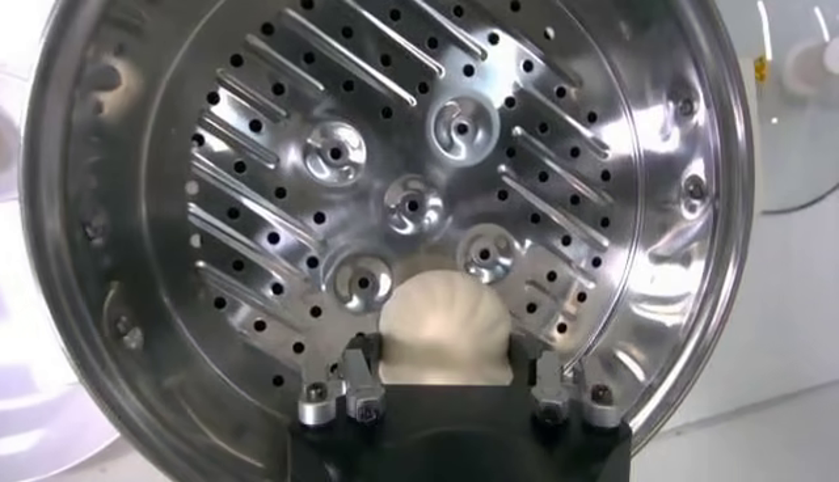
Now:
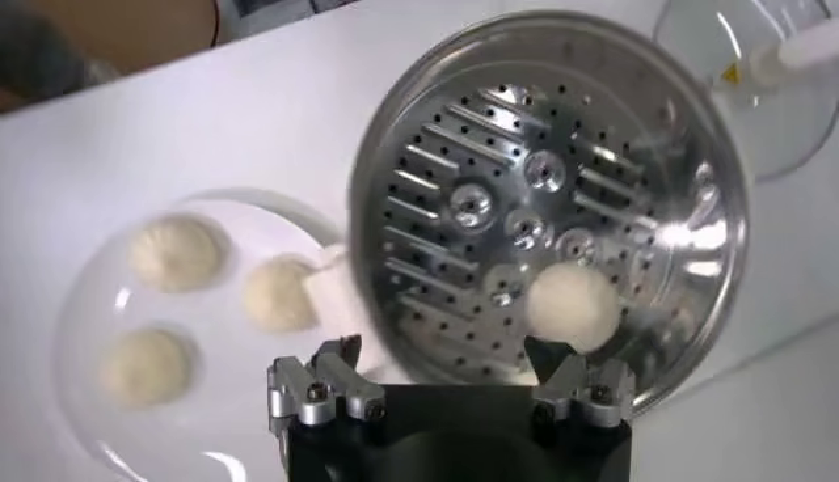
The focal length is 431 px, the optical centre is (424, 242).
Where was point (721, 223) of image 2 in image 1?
[700, 260]
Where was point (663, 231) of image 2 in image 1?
[618, 253]
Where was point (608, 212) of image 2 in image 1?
[545, 209]
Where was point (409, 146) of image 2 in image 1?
[252, 37]
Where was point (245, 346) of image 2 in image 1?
[30, 291]
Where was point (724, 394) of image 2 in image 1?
[651, 462]
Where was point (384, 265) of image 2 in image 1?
[183, 215]
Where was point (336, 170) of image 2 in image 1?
hidden
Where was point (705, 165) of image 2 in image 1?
[699, 165]
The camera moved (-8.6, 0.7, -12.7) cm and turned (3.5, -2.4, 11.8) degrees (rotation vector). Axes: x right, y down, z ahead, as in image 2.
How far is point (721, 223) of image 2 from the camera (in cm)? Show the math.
Same point in image 1: (700, 260)
Lens distortion: small
With the camera's turn undone = (700, 260) rotated by (-3.5, 2.4, -11.8) degrees = (727, 227)
Disparity in x = 727 - 721 = 6 px, too small to triangulate
Depth by eye ~ 33.2 cm
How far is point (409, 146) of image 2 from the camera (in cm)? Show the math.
Same point in image 1: (252, 37)
Lens distortion: small
With the camera's turn undone = (252, 37) rotated by (-3.5, 2.4, -11.8) degrees = (242, 107)
Disparity in x = 242 - 409 = -167 px
Pixels from centre = 242 - 424 = -182 px
Depth = (focal length * move right - pixels from centre * move ahead) / disparity = (431 * (-8.6) - (-182) * (-12.7)) / (-167) = (-3706.6 - 2311.4) / (-167) = -6018 / (-167) = 36.0 cm
